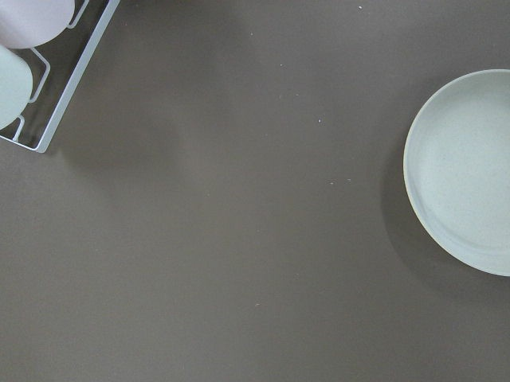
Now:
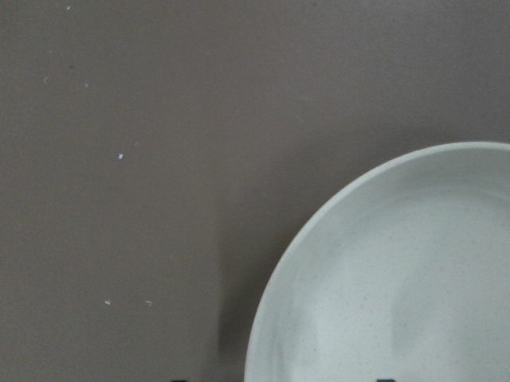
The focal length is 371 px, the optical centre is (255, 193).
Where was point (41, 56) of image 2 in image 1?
[275, 86]
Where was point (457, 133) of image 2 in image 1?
[465, 72]
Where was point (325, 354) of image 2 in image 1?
[433, 183]
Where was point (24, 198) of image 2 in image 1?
[284, 147]
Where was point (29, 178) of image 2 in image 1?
[284, 138]
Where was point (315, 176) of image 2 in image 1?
[405, 108]
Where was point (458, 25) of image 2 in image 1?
[452, 24]
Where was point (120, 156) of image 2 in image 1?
[319, 120]
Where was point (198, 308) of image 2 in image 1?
[370, 177]
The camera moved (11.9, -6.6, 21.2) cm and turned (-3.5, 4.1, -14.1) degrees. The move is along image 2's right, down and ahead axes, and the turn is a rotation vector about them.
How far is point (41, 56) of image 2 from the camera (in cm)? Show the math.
Same point in image 1: (275, 86)
Lens distortion: small
Corrected for the turn = (275, 86) rotated by (3.5, -4.1, 14.1) degrees = (277, 67)
Shift in x = 277 - 41 = 236 px
Pixels from centre = 277 - 255 = 22 px
Depth = (focal length × move right - pixels from centre × move ahead) / shift = (371 × 11.9 - 22 × 21.2) / 236 = (4414.9 - 466.4) / 236 = 3948.5 / 236 = 16.7 cm
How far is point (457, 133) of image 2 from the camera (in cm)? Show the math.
Same point in image 1: (465, 72)
Lens distortion: small
Corrected for the turn = (465, 72) rotated by (3.5, -4.1, 14.1) degrees = (460, 103)
Shift in y = 103 - 133 = -30 px
Pixels from centre = 103 - 193 = -90 px
Depth = (focal length × move down - pixels from centre × move ahead) / shift = (371 × (-6.6) - (-90) × 21.2) / (-30) = (-2448.6 - (-1908)) / (-30) = -540.6 / (-30) = 18.0 cm
